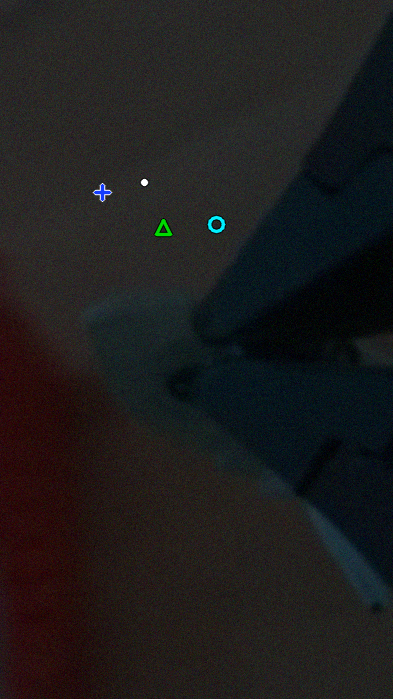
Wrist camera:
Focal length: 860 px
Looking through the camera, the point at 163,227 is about 20.5 centimetres away.
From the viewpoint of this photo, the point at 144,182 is 20.8 centimetres away.
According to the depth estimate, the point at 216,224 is 20.1 centimetres from the camera.
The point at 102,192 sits 21.1 centimetres from the camera.
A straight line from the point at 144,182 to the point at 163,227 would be 1.2 centimetres long.
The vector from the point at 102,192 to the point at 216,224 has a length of 3.0 centimetres.
